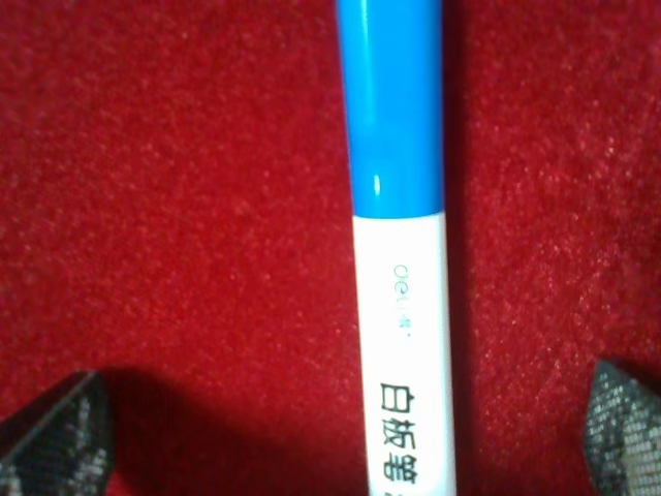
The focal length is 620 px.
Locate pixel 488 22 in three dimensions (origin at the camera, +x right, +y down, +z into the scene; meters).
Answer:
(0.028, -0.041, 0.111)

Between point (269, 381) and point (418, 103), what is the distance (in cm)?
6.4

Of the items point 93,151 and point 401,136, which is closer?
point 401,136

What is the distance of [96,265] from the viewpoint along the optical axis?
0.121m

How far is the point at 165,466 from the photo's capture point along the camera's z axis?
0.130m

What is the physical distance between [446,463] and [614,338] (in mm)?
42

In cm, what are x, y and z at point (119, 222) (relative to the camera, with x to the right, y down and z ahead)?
(-4.0, -0.6, 12.0)

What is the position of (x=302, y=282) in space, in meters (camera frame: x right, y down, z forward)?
(-0.005, 0.006, 0.122)

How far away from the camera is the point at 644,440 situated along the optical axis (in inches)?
3.94

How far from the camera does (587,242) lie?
120 mm

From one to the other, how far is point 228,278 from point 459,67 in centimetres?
5.8

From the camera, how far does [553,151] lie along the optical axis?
117 millimetres

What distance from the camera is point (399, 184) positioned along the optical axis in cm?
9.8

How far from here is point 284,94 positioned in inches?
4.50

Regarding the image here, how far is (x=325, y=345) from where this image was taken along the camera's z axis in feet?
0.410

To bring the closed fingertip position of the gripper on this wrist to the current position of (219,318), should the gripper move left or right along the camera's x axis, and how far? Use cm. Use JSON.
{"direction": "left", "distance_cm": 2.6}

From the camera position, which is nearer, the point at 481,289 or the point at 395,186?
the point at 395,186

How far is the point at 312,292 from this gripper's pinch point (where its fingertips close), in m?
0.024

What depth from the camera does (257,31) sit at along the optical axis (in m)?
0.112

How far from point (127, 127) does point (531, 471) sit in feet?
0.346

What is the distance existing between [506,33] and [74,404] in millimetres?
97

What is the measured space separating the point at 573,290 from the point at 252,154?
0.068 meters

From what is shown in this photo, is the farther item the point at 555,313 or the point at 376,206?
the point at 555,313

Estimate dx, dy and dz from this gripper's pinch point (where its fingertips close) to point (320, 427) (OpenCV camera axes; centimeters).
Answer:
(-0.6, 0.5, 0.9)
